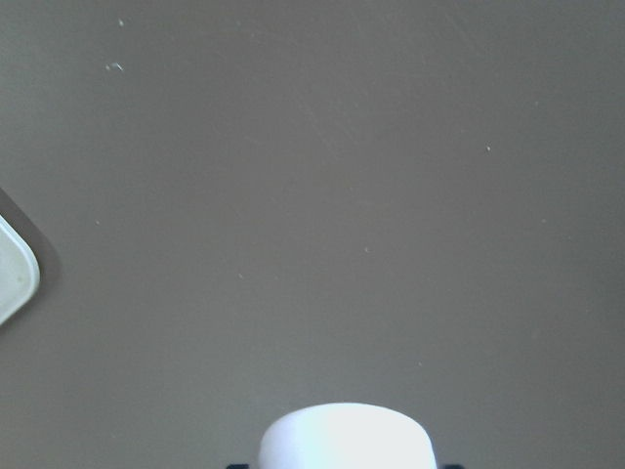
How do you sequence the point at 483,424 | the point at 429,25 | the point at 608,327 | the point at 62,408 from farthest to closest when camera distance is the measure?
the point at 62,408, the point at 483,424, the point at 608,327, the point at 429,25

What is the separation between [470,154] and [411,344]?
141mm

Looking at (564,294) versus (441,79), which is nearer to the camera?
(441,79)

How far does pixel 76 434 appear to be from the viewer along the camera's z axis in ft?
1.37

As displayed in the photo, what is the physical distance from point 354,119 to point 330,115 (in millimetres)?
15

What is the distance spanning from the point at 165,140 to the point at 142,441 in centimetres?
27.2

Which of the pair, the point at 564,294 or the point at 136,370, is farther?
the point at 136,370

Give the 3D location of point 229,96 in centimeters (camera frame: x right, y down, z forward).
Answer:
(-5.4, -9.1, 29.3)

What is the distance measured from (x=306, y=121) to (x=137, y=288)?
185 millimetres

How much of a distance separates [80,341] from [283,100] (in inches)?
10.39

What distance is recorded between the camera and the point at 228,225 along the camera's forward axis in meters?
0.32

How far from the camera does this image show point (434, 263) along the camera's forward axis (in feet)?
1.02

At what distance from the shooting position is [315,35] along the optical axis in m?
0.27

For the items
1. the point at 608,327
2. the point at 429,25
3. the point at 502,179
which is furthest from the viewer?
the point at 608,327

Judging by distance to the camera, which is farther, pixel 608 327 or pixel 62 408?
pixel 62 408

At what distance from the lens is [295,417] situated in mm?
137

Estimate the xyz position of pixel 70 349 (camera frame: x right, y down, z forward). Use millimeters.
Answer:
(-205, 95, 384)

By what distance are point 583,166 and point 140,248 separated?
306 millimetres

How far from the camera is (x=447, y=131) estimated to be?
280mm

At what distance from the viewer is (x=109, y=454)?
0.42 meters

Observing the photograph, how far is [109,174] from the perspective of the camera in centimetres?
32.4

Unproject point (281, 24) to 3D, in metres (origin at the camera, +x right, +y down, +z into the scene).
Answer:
(-0.019, -0.128, 0.274)

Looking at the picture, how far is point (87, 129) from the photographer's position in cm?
31.6
